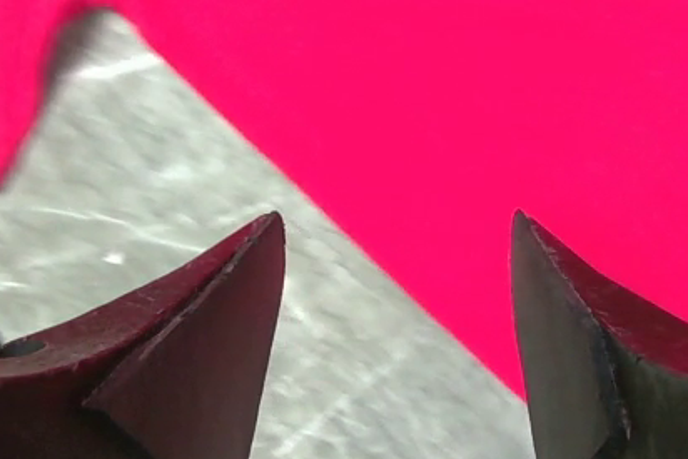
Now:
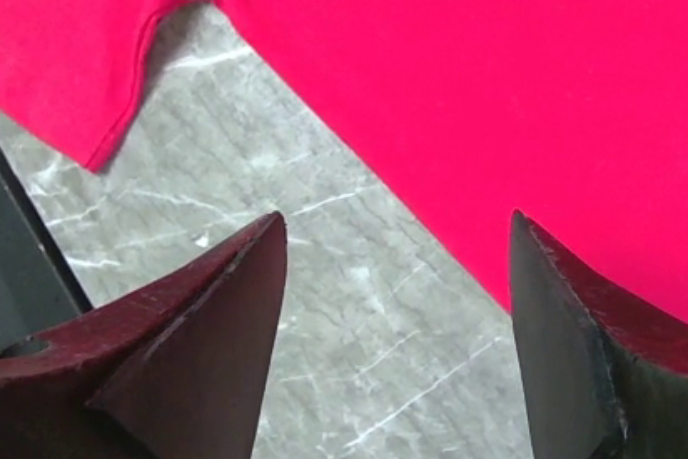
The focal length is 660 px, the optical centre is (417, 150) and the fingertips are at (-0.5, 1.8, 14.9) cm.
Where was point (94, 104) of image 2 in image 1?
out of view
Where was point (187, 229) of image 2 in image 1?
[96, 246]
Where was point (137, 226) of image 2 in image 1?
[40, 245]
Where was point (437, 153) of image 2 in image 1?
[356, 161]
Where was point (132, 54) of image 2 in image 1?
[26, 64]
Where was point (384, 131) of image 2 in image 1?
[302, 139]
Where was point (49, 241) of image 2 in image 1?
out of view
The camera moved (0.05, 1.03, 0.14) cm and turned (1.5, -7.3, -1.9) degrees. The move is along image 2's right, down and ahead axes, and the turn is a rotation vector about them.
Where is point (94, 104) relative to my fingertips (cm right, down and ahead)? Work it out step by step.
Match in image 1: out of view, so can't triangulate
Estimated depth ≈ 31.4 cm
Right of the camera = (x - centre x) · depth / focal length = (94 - 417) · 31.4 / 660 = -15.4 cm
Down from the camera = (y - centre y) · depth / focal length = (104 - 150) · 31.4 / 660 = -2.2 cm
Offset = (right, down, depth) - fingertips = (-15.4, -2.2, 31.4) - (-0.5, 1.8, 14.9) = (-14.9, -4.0, 16.5) cm
Between the fingers? no
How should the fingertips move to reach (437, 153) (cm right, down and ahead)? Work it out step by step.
Match in image 1: (356, 161)
Lens distortion: small
With the camera's turn undone = (356, 161) rotated by (-1.5, 7.3, 1.9) degrees = (440, 178)
Parallax in y = 178 - 153 = 25 px
Pixels from centre = 178 - 150 = 28 px
Depth = (focal length · move down - pixels from centre · move ahead) / parallax = (660 · 1.03 - 28 · 0.14) / 25 = (679.8 - 3.92) / 25 = 675.88 / 25 = 27.0 cm
Right of the camera = (x - centre x) · depth / focal length = (437 - 417) · 27.0 / 660 = 0.8 cm
Down from the camera = (y - centre y) · depth / focal length = (153 - 150) · 27.0 / 660 = 0.1 cm
Offset = (right, down, depth) - fingertips = (0.8, 0.1, 27.0) - (-0.5, 1.8, 14.9) = (1.3, -1.7, 12.1) cm
Between the fingers? no
